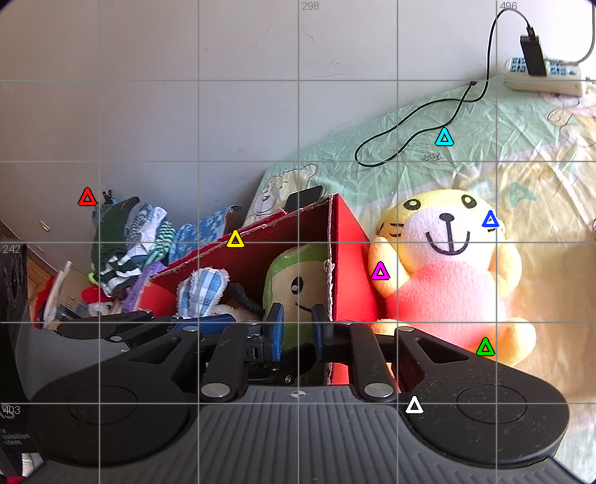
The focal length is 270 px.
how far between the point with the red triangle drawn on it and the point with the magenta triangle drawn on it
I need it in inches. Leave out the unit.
45.8
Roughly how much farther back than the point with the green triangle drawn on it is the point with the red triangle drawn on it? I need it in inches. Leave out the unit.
28.8
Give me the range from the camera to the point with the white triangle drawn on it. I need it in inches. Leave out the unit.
1.9
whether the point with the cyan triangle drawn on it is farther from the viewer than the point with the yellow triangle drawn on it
Yes.
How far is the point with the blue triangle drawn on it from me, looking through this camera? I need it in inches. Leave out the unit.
7.7
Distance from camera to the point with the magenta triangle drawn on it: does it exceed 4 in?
Yes.
